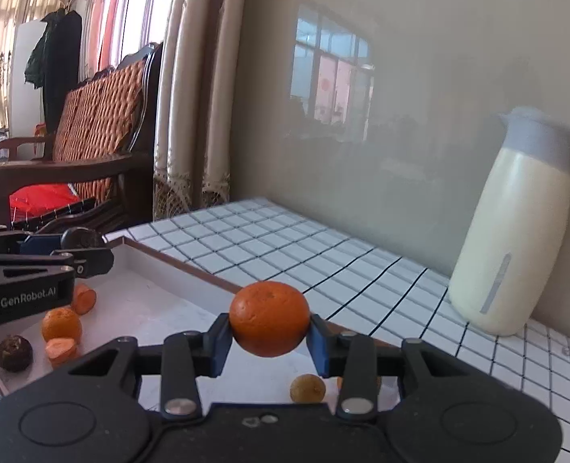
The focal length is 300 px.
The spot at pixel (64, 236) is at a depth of 17.4 centimeters.
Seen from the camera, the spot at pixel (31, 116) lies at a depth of 166.0 centimeters.
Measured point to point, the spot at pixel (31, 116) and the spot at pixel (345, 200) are 261.8 centimeters apart.
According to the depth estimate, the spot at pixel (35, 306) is 9.8 centimeters from the camera.
